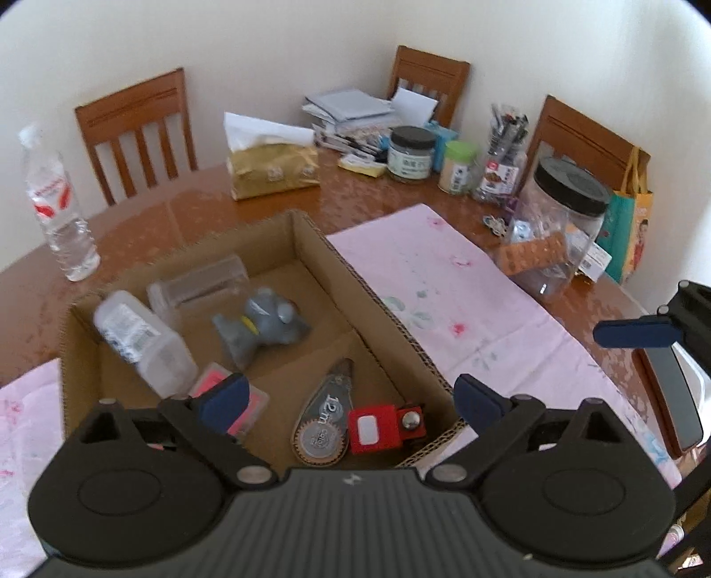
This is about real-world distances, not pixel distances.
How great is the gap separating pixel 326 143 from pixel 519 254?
40.6cm

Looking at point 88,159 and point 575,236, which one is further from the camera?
point 88,159

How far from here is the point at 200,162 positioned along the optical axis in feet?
3.51

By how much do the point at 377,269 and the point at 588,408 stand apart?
11.61 inches

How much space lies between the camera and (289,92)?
1098mm

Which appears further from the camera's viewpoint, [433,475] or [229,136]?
[229,136]

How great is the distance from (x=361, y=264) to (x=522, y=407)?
11.45 inches

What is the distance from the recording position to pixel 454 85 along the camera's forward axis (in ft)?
3.28

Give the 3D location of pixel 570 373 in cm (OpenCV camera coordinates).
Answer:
(22.3, 7.6, 27.7)

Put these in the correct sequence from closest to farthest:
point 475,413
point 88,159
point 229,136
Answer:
1. point 475,413
2. point 229,136
3. point 88,159

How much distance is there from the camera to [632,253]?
2.101ft

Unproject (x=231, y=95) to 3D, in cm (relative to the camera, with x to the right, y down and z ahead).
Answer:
(-43.3, -72.9, 97.2)

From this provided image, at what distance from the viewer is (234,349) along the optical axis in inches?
9.34

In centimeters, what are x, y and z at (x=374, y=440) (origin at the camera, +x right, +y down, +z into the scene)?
(1.3, 8.3, 18.1)

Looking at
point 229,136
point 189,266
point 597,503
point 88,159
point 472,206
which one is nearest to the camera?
point 597,503

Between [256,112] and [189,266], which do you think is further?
[256,112]

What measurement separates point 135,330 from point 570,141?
3.632ft

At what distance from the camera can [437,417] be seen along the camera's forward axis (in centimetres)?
20.5

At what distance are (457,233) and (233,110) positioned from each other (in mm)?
1031

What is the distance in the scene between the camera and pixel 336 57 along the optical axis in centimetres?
108.5

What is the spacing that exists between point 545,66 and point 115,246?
3.962ft

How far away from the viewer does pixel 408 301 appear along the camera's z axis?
0.33 m

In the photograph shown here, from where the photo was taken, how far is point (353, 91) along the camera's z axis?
1.17 meters
